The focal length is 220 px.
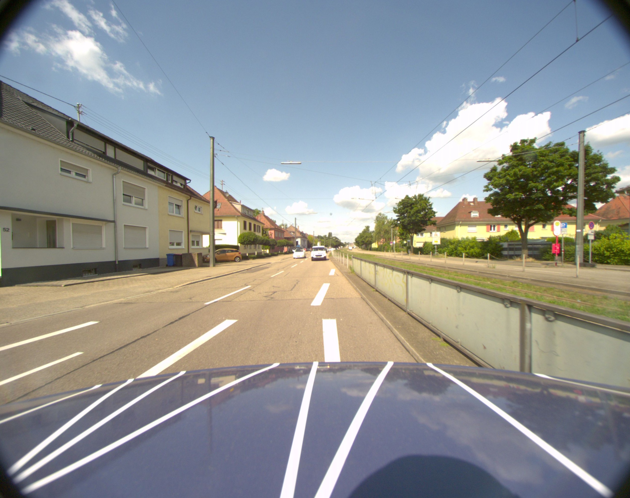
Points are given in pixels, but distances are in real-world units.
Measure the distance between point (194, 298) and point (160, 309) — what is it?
200 cm

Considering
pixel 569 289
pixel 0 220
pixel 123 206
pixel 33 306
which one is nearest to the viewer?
pixel 33 306

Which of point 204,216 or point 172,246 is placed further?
point 204,216

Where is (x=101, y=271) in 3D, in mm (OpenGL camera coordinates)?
(-12590, -1149, -12993)

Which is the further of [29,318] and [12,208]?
[12,208]

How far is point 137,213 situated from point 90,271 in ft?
16.2

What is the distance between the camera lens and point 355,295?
24.9ft

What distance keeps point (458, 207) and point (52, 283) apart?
56.8 m

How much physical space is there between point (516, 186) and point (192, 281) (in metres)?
26.4

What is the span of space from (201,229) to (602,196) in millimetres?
36625

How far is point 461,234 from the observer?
140 ft

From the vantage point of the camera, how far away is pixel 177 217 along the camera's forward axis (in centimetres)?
1986

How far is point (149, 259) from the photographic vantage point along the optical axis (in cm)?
1658

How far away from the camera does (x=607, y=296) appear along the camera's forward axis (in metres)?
7.14

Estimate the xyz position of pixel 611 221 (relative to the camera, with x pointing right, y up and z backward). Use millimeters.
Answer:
(59190, 6082, -44372)

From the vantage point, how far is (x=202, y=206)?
23.8 metres

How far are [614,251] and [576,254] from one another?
7.31 ft

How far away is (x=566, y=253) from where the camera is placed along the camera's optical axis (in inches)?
811

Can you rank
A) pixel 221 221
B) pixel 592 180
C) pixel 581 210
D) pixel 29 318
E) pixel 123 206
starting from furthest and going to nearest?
pixel 221 221 → pixel 581 210 → pixel 592 180 → pixel 123 206 → pixel 29 318

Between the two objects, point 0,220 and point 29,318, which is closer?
point 29,318

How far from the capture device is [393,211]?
46137mm

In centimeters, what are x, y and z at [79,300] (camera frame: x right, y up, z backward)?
(-826, -172, -770)

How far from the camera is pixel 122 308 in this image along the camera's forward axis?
6864mm
